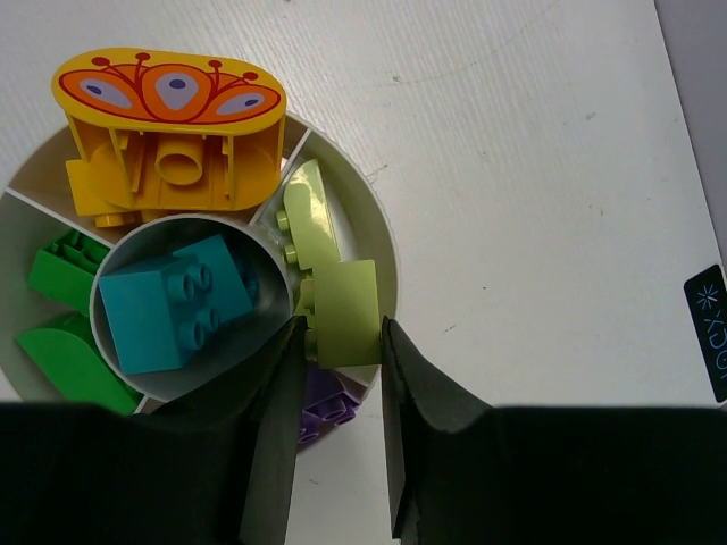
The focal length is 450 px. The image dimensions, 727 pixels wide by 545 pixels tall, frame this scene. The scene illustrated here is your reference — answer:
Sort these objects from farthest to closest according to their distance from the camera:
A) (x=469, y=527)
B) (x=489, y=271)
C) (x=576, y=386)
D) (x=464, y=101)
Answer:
(x=576, y=386) → (x=489, y=271) → (x=464, y=101) → (x=469, y=527)

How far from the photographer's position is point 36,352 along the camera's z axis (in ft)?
0.525

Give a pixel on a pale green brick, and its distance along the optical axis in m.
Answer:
(341, 298), 0.136 m

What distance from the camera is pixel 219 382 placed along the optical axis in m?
0.091

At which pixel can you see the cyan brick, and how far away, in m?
(170, 301), 0.132 m

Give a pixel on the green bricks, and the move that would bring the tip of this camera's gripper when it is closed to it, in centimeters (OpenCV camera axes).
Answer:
(63, 273), offset (-10.2, -1.9, 0.9)

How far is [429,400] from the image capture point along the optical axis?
0.082 metres

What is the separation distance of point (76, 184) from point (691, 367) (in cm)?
40.8

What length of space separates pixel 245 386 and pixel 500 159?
23.9 cm

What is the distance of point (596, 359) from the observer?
0.318 meters

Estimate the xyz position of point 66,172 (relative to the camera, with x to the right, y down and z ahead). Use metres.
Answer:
(-0.102, -0.037, 0.151)

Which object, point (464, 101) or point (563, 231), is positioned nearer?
point (464, 101)

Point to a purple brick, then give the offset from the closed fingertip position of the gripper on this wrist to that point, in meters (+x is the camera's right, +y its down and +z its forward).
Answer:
(324, 395), offset (-0.008, 0.025, 0.008)

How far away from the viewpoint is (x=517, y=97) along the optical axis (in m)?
0.273

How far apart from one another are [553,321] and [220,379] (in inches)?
10.50

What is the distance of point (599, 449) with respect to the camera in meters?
0.032

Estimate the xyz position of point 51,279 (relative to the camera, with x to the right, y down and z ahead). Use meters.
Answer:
(-0.113, 0.000, 0.159)

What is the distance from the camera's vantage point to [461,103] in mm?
267

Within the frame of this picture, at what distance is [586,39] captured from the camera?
0.276 metres

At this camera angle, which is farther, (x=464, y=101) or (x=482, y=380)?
(x=482, y=380)

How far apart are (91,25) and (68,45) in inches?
0.60
